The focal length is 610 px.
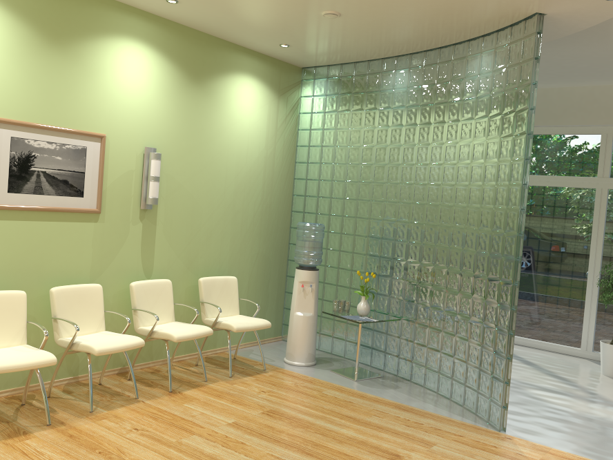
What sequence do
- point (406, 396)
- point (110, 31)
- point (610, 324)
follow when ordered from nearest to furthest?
point (110, 31) < point (406, 396) < point (610, 324)

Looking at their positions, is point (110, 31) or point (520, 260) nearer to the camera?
point (520, 260)

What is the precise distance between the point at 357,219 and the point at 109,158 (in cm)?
275

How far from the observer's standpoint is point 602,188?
25.5ft

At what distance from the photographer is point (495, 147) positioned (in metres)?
5.27

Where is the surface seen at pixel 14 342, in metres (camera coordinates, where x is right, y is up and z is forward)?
(-2.18, -0.84, 4.61)

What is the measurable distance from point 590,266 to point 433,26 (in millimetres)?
4241

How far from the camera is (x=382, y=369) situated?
6.51 meters

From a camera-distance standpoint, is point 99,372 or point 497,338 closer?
point 497,338

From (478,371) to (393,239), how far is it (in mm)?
1709

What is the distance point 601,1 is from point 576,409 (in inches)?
141

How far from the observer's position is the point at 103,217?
546 cm

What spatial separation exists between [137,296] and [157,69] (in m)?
2.13

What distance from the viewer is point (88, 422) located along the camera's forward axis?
450 centimetres

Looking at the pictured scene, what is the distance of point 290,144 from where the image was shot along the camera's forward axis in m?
7.40

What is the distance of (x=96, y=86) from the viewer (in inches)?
208

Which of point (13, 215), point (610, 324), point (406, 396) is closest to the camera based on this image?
point (13, 215)

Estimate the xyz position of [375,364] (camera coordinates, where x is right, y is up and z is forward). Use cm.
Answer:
(74, -145, 660)

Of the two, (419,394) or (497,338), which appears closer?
(497,338)

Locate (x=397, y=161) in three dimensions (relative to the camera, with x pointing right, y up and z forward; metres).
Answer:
(0.96, 0.72, 6.45)

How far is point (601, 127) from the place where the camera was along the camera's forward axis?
7802mm

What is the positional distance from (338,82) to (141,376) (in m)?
3.87

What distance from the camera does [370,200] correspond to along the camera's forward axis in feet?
22.0
